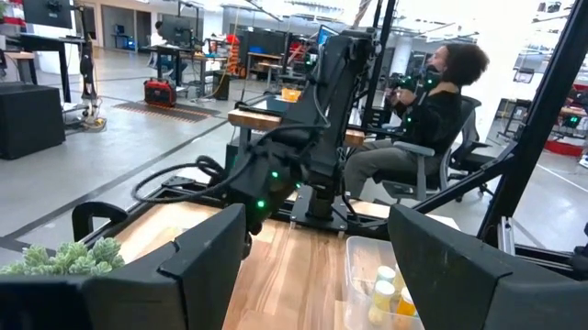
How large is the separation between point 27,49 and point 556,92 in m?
4.458

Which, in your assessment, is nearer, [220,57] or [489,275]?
[489,275]

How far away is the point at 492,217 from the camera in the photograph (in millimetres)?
604

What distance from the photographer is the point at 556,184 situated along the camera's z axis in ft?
12.799

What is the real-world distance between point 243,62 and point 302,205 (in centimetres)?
465.6

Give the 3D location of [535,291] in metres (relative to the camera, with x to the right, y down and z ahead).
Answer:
(0.042, 0.022, 0.052)

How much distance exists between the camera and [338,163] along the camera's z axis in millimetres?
592

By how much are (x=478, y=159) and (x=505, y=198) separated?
282.9cm

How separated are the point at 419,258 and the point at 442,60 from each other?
77.61 inches

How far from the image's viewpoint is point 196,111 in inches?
198.10

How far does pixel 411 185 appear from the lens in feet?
6.041

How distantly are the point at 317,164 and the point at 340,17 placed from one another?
4.492 meters

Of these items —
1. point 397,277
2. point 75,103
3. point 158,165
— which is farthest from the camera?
point 75,103

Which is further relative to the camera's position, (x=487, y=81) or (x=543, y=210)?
(x=487, y=81)

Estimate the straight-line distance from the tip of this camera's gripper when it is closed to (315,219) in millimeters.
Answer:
558

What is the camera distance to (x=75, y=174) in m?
2.459

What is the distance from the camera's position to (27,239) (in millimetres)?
1663

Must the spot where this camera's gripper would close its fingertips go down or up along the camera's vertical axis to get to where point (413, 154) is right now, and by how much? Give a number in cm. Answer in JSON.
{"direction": "up", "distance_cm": 9.8}

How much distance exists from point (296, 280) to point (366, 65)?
0.385 meters

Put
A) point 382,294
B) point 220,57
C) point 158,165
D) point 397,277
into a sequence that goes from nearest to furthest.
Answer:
point 382,294 < point 397,277 < point 158,165 < point 220,57

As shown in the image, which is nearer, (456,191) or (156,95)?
(456,191)

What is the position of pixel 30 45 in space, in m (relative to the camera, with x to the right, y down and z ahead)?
(-2.898, -1.337, 3.222)

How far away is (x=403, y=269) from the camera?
9.6cm

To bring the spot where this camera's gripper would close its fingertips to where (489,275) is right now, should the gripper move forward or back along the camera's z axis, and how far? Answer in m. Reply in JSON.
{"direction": "back", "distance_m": 0.048}

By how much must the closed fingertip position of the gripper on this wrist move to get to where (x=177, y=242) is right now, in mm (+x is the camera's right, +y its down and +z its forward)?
(-39, -1, -37)

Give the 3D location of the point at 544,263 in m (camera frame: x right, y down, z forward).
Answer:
(0.526, 0.204, 0.623)

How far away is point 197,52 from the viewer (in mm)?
4846
